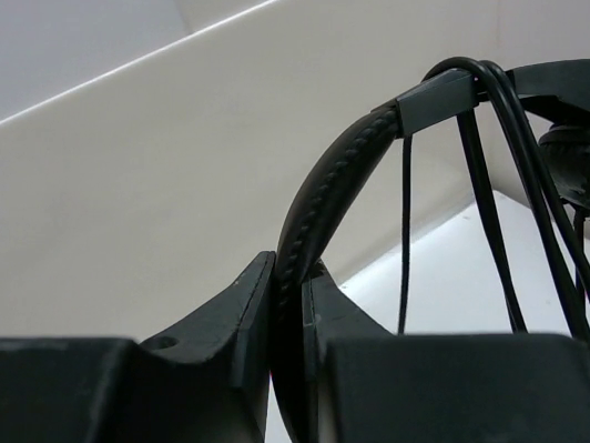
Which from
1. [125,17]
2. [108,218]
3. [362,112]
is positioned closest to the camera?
[125,17]

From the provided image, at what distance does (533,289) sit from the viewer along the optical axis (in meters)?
0.774

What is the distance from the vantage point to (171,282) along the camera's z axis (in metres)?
0.674

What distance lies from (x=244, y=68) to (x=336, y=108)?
170 mm

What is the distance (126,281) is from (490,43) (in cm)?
74.9

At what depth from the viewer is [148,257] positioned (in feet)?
2.065

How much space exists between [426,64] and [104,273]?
604 millimetres

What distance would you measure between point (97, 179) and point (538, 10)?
0.747m

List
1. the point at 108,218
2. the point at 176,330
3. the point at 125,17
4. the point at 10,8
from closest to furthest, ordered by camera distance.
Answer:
the point at 176,330
the point at 10,8
the point at 125,17
the point at 108,218

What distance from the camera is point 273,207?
0.704 m

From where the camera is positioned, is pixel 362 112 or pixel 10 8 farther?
pixel 362 112

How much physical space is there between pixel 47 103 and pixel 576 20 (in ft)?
2.534

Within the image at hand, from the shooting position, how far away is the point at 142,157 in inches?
21.82

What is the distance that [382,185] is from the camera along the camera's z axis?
2.693 ft

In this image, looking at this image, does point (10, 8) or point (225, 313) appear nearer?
point (225, 313)

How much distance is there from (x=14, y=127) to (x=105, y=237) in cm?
17.1

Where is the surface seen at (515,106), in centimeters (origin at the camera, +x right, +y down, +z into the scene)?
(5.6, -2.9, 10.7)

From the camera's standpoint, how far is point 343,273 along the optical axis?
891 mm

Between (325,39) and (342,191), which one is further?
(325,39)

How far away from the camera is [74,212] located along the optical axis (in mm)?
545

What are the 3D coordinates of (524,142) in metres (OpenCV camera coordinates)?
(0.059, -0.020, 0.108)

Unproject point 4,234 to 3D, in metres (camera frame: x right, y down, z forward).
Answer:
(-0.339, 0.015, 0.517)

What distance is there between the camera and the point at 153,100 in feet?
1.733
